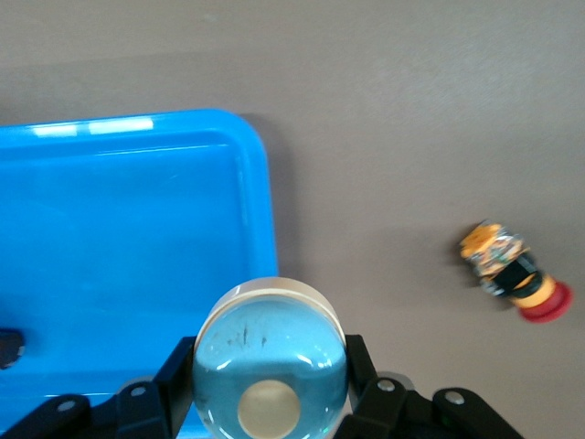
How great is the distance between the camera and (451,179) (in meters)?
0.264

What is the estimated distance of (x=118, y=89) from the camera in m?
0.257

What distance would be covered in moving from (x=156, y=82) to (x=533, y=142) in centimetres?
27.7

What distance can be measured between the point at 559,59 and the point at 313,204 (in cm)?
19.7

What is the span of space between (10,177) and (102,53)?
0.405ft

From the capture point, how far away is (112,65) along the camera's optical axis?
25.4cm

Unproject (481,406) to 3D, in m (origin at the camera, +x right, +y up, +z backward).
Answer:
(0.053, -0.053, -0.099)

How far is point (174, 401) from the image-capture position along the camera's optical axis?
12.1 cm

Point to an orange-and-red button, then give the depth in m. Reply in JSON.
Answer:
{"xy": [511, 275], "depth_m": 0.250}

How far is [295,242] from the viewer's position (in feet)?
0.925

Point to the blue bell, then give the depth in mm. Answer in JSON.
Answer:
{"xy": [271, 351], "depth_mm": 117}

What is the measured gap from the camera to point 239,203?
0.272 meters

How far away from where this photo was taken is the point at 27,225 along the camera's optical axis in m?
0.284

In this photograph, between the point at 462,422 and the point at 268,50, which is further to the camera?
the point at 268,50

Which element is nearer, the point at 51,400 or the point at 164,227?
the point at 51,400

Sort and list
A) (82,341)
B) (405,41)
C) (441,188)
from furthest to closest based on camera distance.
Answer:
(82,341)
(441,188)
(405,41)

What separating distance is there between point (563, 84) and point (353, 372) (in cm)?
25.3

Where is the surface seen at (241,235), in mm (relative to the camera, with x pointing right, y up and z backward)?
(-41, -11, -279)

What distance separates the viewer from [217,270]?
288mm
